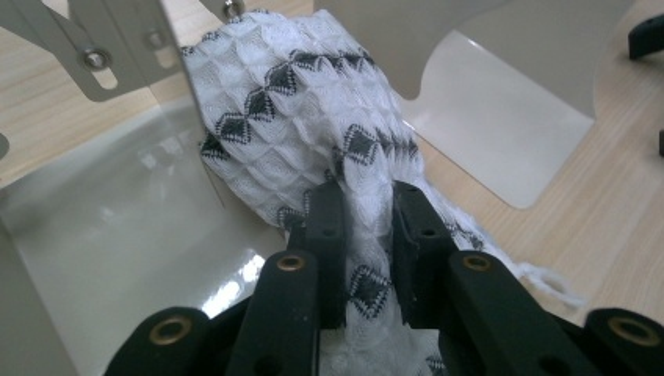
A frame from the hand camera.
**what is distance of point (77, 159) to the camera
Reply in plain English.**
In camera coordinates, point (77, 159) has a depth of 0.157 meters.

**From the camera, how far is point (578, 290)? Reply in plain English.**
The distance from the camera to point (578, 290) is 0.149 meters.

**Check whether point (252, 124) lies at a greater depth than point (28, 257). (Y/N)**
N.

